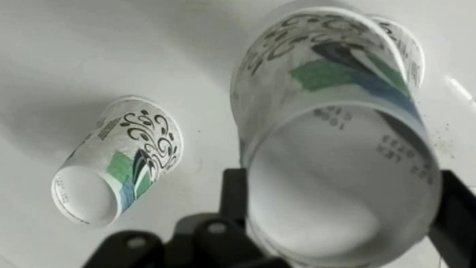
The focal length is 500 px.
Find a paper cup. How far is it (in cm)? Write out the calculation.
Position in the image: (126, 155)
Edge pixels: (76, 221), (162, 109)
Size in the image = √((162 - 76)² + (221 - 109)²) = 141 px
Physical size ≈ 12.8 cm
Depth = focal length · physical size / size in the image = 500 · 12.8 / 141 = 45.4 cm
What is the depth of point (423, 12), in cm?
38.9
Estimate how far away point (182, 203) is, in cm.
52.3
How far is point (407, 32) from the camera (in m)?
0.40
